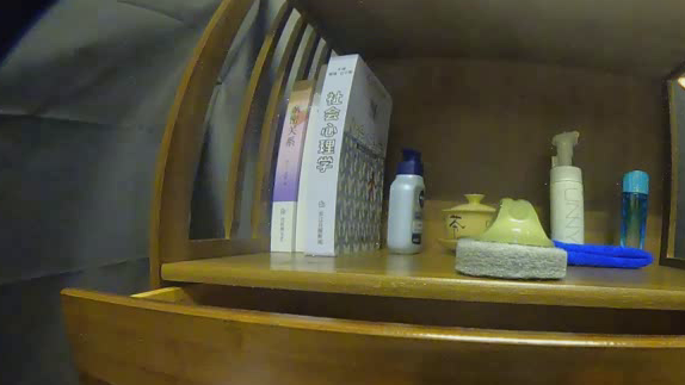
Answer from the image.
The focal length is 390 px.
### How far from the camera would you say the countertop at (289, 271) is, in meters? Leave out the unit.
0.264

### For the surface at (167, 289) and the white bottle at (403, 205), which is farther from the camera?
white bottle at (403, 205)

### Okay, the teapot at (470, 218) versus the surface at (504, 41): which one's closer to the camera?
teapot at (470, 218)

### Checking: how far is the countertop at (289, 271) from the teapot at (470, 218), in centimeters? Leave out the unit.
25.3

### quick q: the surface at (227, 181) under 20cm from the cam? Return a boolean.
false

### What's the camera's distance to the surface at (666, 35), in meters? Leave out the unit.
0.363

